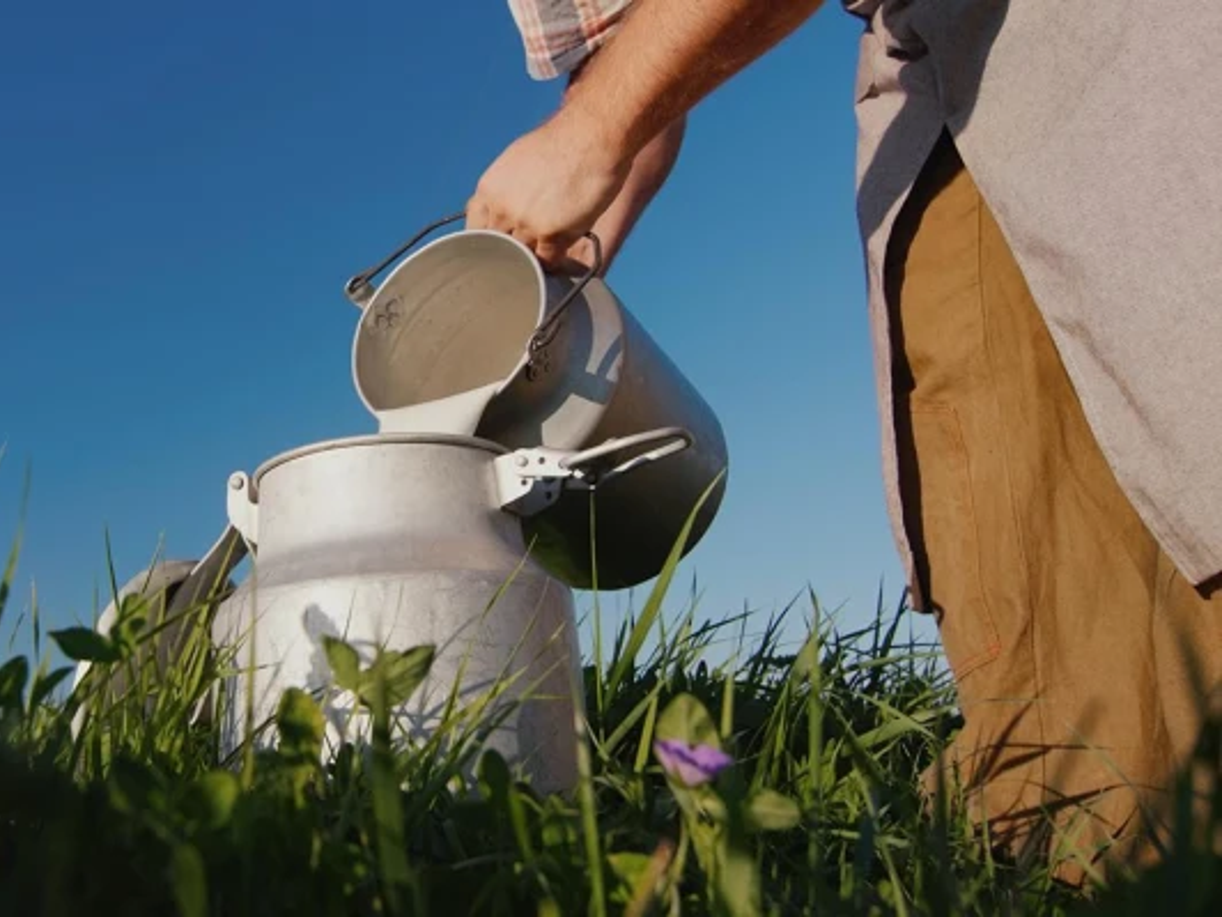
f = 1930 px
The overall length of the bucket rim near (377, 442) works out to 0.22 metres.
